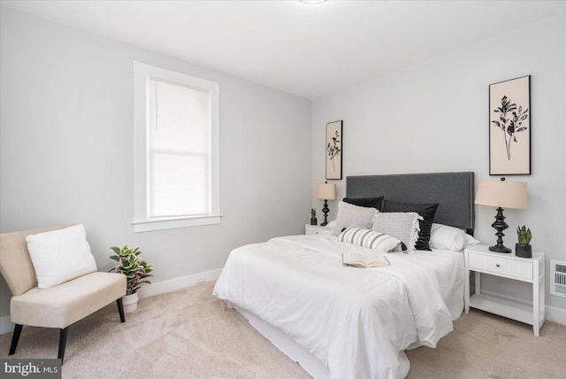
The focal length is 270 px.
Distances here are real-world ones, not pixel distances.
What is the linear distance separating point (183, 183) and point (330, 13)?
240 cm

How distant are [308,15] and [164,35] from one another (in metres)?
1.45

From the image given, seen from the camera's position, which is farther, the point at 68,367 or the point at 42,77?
the point at 42,77

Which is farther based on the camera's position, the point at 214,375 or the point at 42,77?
the point at 42,77

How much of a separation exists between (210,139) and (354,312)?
108 inches

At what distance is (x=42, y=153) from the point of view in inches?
95.0

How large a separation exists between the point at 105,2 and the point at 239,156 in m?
2.08

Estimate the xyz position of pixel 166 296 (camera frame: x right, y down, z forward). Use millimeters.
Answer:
(-1300, 1191, 3008)

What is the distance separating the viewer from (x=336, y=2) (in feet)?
7.23

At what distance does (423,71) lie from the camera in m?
3.26

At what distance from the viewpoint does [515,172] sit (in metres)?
2.57

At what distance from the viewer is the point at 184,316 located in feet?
8.34

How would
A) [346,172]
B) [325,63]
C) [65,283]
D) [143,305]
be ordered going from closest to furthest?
[65,283]
[143,305]
[325,63]
[346,172]

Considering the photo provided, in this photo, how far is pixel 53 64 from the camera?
8.09ft

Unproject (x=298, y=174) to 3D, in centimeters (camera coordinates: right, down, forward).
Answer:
(26, -25, 452)

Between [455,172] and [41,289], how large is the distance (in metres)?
3.94

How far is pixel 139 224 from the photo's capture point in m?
2.94

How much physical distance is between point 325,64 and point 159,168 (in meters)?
2.37

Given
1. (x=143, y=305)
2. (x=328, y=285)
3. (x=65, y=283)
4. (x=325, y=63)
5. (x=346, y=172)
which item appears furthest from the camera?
(x=346, y=172)

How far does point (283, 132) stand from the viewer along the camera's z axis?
4.30 m

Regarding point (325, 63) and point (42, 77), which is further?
point (325, 63)

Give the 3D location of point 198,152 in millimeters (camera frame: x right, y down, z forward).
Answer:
(-1074, -467, 3422)

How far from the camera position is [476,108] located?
2.85m
